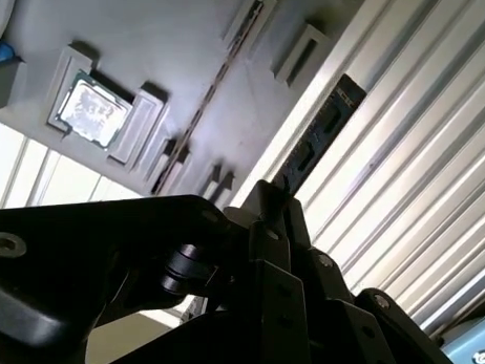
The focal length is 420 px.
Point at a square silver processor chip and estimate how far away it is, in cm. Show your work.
Location: (95, 112)
Opposite edges: (67, 94), (118, 128)
Span in the image = sqrt((118 - 67)^2 + (128 - 94)^2) = 61 px
True span ≈ 3.6 cm
Distance = focal length * true span / span in the image = 420 * 3.6 / 61 = 24.8 cm
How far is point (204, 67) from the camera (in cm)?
25.8
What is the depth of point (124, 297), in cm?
9.5
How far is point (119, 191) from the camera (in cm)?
30.6
